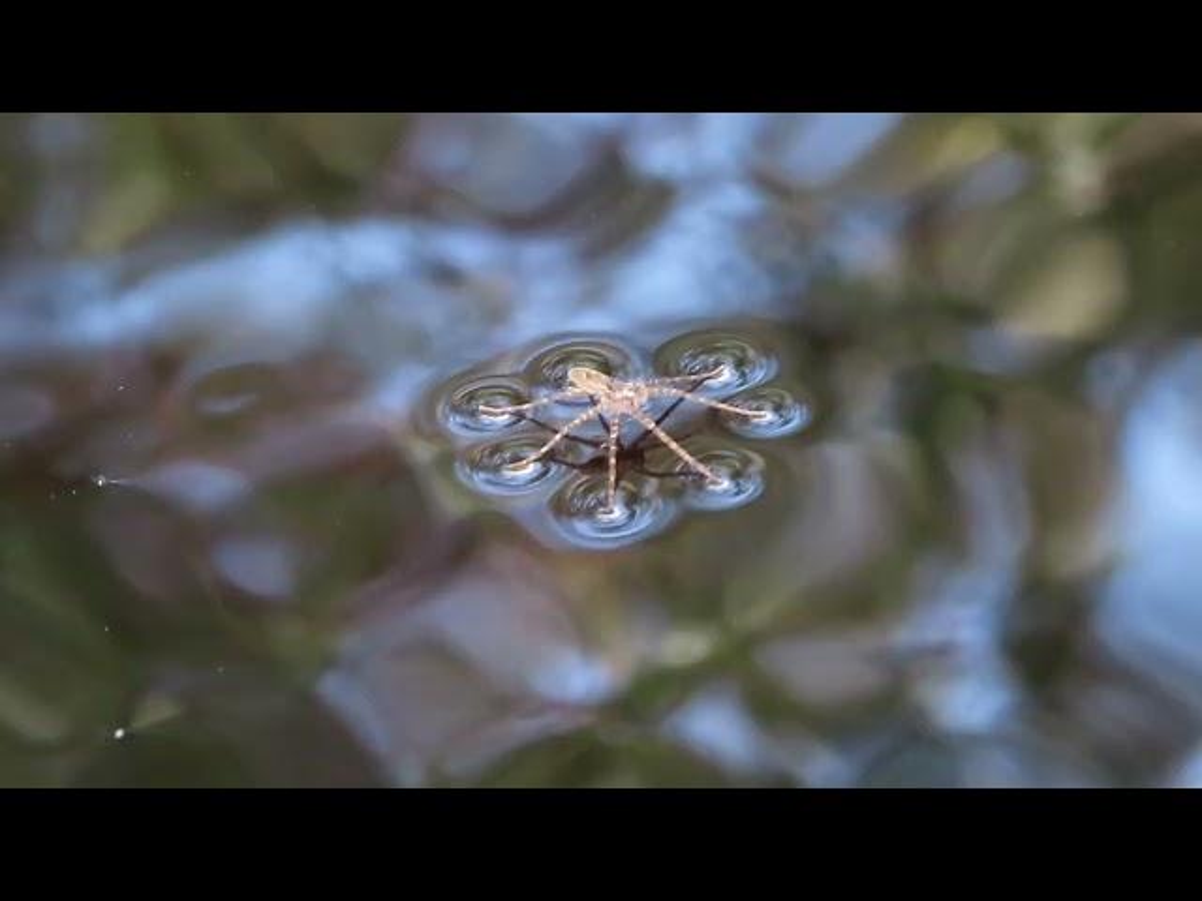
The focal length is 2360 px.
Question: What is the depth value of the spider at pixel (618, 412)? Measure in millimeters. Leave out the unit.
Answer: 246

